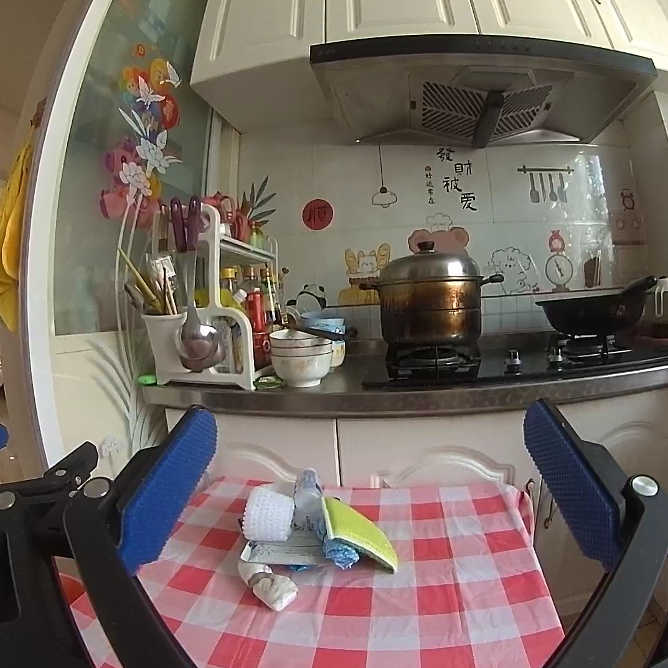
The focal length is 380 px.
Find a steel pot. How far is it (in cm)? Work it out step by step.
Position in the image: (428, 292)
Opposite edges: (379, 280), (481, 322)
Span in pixels = sqrt((481 - 379)**2 + (322 - 280)**2) = 110 px
Real span ~ 26.2 cm
Distance from the camera = focal length * real span / span in pixels = 380 * 26.2 / 110 = 90.5 cm
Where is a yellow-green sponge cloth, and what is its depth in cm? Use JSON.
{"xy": [345, 525], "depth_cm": 42.1}
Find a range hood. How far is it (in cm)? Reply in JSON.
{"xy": [404, 89], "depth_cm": 92.6}
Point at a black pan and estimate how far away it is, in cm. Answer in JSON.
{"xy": [608, 314], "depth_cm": 75.1}
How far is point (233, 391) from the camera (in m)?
0.702
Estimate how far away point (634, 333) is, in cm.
100.9
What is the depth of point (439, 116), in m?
1.043
